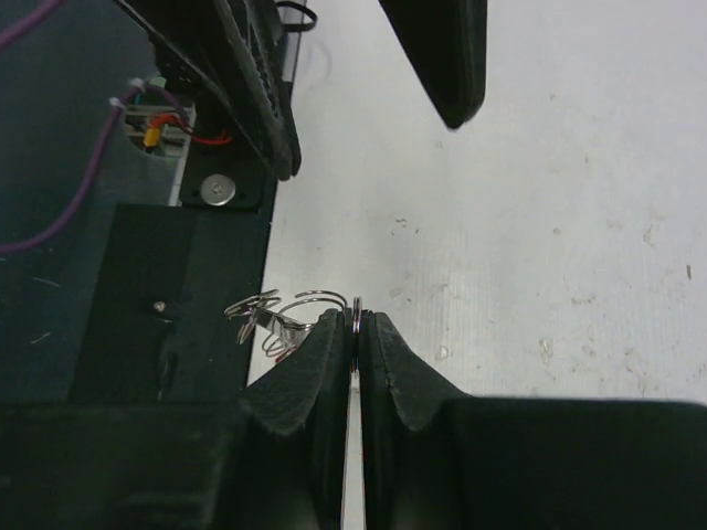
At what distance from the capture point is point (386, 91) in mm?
447

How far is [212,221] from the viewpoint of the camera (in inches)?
15.96

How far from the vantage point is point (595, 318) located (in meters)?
0.371

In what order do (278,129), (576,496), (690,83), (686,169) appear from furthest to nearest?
(690,83)
(686,169)
(278,129)
(576,496)

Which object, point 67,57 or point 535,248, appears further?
point 67,57

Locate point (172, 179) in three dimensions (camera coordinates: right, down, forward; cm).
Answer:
(-15.7, -7.5, 42.0)

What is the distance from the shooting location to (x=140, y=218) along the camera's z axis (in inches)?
16.02

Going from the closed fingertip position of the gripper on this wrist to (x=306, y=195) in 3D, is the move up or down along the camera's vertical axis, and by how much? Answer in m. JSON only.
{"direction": "up", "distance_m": 0.077}

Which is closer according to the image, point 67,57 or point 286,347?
point 286,347

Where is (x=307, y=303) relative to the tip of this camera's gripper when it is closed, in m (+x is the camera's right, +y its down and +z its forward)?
(-0.037, 0.012, 0.233)

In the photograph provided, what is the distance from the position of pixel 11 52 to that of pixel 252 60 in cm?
51.6

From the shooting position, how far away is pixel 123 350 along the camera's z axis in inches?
14.58

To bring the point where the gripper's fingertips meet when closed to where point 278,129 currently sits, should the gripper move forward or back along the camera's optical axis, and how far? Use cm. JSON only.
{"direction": "back", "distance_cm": 4.6}

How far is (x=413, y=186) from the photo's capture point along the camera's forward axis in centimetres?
41.3

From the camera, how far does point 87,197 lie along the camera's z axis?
1.366ft

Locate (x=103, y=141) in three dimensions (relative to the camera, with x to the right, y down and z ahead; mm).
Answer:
(-224, -110, 431)

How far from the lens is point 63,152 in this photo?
432mm

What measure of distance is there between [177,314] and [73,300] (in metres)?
0.087

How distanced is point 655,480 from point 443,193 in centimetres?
39.1

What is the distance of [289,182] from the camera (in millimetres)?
418

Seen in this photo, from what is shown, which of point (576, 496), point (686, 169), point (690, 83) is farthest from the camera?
point (690, 83)

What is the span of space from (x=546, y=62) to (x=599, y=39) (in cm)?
6.3

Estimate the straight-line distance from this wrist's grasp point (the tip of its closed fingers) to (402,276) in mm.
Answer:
241

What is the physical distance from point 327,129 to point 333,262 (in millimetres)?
127

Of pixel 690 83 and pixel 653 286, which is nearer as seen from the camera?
pixel 653 286

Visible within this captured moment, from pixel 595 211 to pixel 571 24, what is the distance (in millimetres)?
205

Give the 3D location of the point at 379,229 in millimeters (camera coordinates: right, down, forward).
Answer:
(22, -30, 401)
